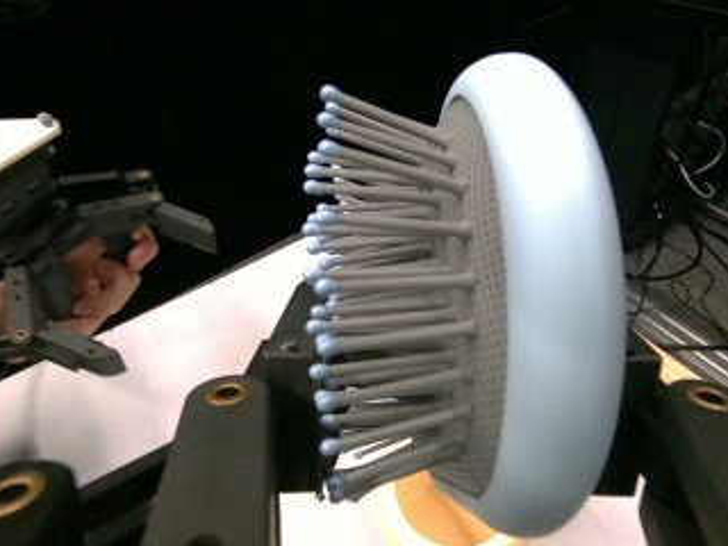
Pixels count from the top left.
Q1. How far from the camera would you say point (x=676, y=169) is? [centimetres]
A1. 137 centimetres

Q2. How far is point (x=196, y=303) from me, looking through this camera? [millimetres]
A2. 608 millimetres

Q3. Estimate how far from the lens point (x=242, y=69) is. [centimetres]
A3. 109 centimetres

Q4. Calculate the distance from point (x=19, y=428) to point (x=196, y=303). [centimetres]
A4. 21 centimetres

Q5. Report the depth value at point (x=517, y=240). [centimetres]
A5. 6 centimetres

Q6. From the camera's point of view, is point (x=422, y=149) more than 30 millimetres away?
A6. Yes

